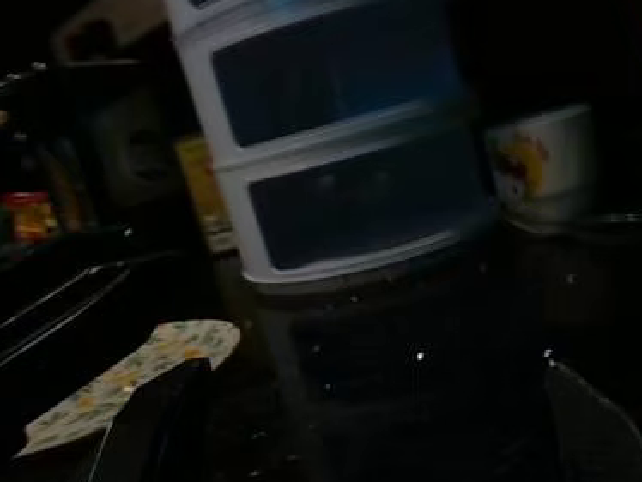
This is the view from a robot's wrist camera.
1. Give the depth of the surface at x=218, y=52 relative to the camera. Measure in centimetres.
About 51.9 centimetres.
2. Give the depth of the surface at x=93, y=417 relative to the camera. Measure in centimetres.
About 35.8 centimetres.
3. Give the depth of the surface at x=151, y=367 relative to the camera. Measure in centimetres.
About 42.7 centimetres.
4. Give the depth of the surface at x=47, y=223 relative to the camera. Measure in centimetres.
About 107.6 centimetres.
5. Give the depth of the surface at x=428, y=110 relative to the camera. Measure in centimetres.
About 49.9 centimetres.
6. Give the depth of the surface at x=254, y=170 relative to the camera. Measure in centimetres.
About 52.9 centimetres.
